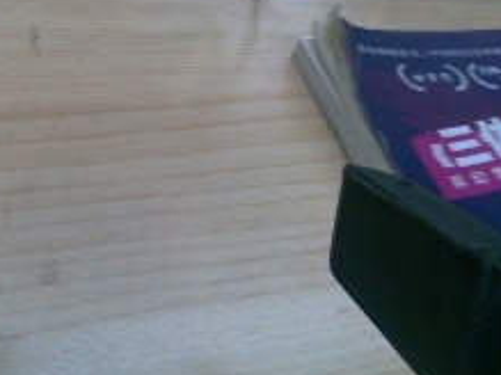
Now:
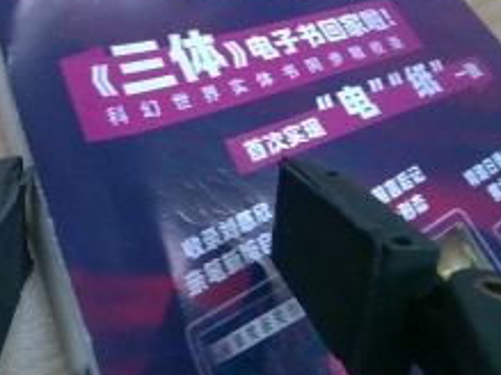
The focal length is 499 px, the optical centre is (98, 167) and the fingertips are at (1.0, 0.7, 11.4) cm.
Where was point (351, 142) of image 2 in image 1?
out of view
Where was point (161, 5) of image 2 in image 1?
[464, 98]
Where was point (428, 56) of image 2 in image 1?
out of view
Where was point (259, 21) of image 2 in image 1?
out of view
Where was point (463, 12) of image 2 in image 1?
out of view
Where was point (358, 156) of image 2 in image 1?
out of view
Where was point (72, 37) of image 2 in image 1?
[410, 123]
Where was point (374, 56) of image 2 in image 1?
out of view
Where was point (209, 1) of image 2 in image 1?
[500, 93]
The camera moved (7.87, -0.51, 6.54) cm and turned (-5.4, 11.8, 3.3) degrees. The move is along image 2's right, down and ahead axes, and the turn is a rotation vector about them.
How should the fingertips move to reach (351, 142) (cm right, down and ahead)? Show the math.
Match in image 1: out of view, so can't triangulate
Depth by eye ≈ 13.5 cm
Right of the camera = (x - centre x) × depth / focal length = (351 - 98) × 13.5 / 499 = 6.8 cm
Down from the camera = (y - centre y) × depth / focal length = (142 - 167) × 13.5 / 499 = -0.7 cm
From the fingertips = (right, down, depth) - fingertips = (6.8, -0.7, 13.5) - (1.0, 0.7, 11.4) = (5.8, -1.4, 2.1) cm
Between the fingers? no
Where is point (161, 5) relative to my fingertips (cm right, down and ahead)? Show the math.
Match in image 1: (464, 98)
Lens distortion: small
Without the rotation = (464, 98) rotated by (5.4, -11.8, -3.3) degrees = (325, 44)
Shift in x = 325 - 161 = 164 px
Pixels from centre = 325 - 98 = 227 px
Depth = (focal length × move right - pixels from centre × move ahead) / shift = (499 × 7.87 - 227 × 6.54) / 164 = (3927.13 - 1484.58) / 164 = 2442.55 / 164 = 14.9 cm
Right of the camera = (x - centre x) × depth / focal length = (161 - 98) × 14.9 / 499 = 1.9 cm
Down from the camera = (y - centre y) × depth / focal length = (5 - 167) × 14.9 / 499 = -4.8 cm
From the fingertips = (right, down, depth) - fingertips = (1.9, -4.8, 14.9) - (1.0, 0.7, 11.4) = (0.9, -5.5, 3.5) cm
Between the fingers? no
